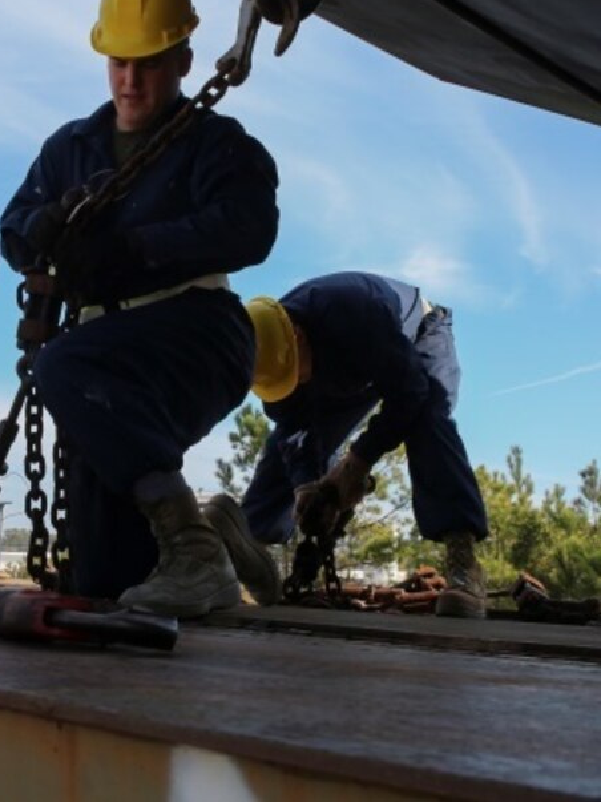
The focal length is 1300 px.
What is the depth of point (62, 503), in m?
3.041
